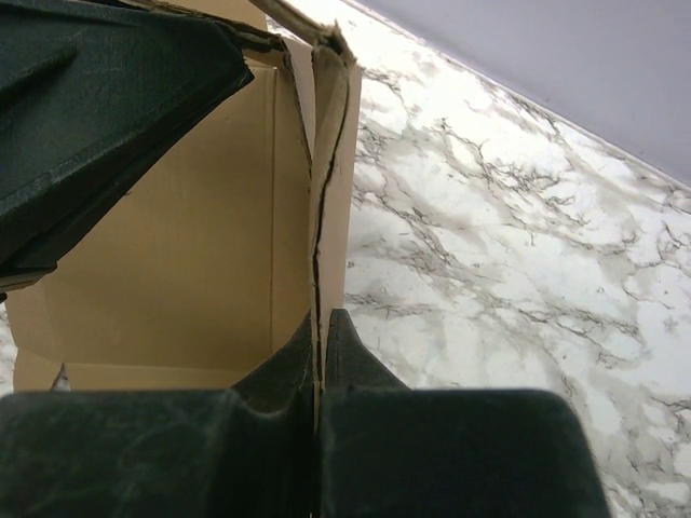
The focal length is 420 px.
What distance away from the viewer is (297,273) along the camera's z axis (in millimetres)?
313

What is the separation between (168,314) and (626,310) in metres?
0.45

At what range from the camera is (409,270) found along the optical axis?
43.4 centimetres

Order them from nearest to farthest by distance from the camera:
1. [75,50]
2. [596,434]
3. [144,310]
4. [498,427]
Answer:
[498,427], [75,50], [144,310], [596,434]

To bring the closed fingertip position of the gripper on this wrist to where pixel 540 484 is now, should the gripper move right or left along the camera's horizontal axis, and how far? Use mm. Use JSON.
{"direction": "right", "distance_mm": 19}

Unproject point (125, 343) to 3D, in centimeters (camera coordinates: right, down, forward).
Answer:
(-18.8, 6.9, 35.4)

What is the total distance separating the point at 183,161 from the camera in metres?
0.28

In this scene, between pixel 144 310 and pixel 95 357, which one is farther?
pixel 95 357

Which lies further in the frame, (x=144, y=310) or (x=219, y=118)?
(x=144, y=310)

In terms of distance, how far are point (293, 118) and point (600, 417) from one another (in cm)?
39.3

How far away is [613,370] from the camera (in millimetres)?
418

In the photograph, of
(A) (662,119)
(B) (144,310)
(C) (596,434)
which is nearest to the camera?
(B) (144,310)

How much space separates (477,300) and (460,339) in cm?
4.4

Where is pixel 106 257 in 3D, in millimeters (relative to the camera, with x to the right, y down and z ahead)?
(-182, -4, 315)

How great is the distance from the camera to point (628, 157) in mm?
492

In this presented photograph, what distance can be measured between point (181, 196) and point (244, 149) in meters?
0.06

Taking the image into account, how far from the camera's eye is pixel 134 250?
313mm

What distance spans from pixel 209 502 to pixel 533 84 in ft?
1.86

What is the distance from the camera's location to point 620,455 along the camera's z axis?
39.5 centimetres

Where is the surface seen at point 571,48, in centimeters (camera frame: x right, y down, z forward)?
(23.3, -22.4, 43.8)

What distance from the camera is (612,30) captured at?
0.40 m

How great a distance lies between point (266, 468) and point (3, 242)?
0.256ft

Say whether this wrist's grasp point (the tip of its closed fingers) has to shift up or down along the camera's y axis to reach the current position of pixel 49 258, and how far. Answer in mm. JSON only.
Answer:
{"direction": "up", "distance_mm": 20}

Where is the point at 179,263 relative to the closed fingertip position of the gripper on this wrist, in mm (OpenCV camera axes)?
(-121, -18, 167)

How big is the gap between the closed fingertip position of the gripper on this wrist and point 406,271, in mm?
292

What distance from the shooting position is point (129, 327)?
1.133 ft

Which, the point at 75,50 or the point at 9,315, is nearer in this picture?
the point at 75,50
